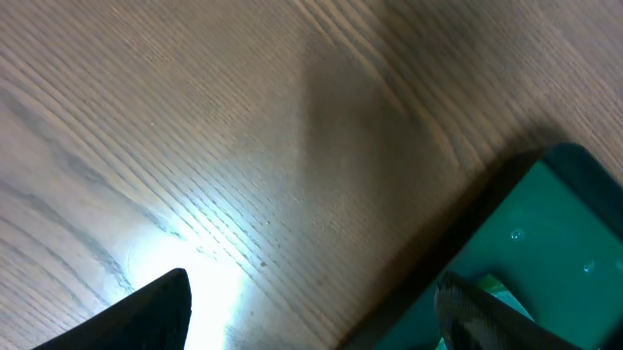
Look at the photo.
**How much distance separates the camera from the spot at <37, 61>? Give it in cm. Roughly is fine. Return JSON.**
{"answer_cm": 22}

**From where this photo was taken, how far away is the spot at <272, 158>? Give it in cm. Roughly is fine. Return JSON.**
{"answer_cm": 24}

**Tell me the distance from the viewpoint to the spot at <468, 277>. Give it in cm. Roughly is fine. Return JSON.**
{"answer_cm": 26}

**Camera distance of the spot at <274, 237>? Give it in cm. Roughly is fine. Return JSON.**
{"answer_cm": 25}

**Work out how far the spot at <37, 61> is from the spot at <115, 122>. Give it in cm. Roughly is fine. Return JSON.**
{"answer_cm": 7}

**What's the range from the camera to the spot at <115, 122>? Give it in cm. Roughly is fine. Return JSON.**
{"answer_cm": 23}

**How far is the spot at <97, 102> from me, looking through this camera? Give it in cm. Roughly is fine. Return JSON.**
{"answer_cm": 23}

